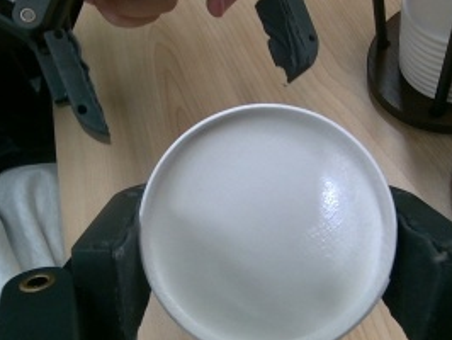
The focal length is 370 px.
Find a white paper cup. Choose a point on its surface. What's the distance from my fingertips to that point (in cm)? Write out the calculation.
Where the fingertips would meet: at (259, 211), depth ≈ 11.2 cm
White paper cup: at (267, 216), depth ≈ 8.5 cm
Forward = object depth - fingertip depth = 8.5 - 11.2 = -2.7 cm
Right of the fingertips ≈ 0.0 cm
Down from the fingertips ≈ 0.0 cm
Straight-line distance = √(forward² + right² + down²) = √((-2.7)² + 0.0² + 0.0²) = 2.7 cm
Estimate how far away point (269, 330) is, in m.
0.079
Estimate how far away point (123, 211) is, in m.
0.085
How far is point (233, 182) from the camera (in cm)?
8.7
